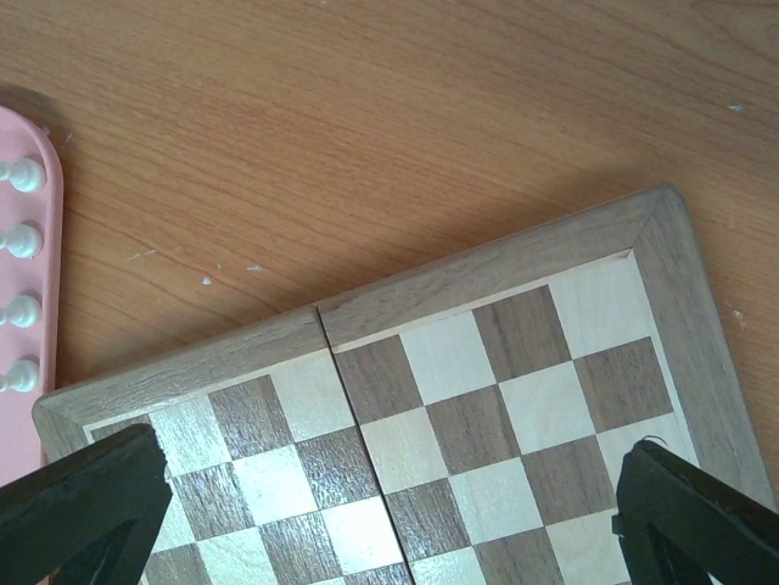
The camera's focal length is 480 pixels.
How much space is there between your fingertips and the pink tray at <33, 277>? (in meters) Format: JSON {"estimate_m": 0.225}
How far are the pincers' tips from the board at <431, 425>? (in meters) Format: JSON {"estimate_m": 0.098}
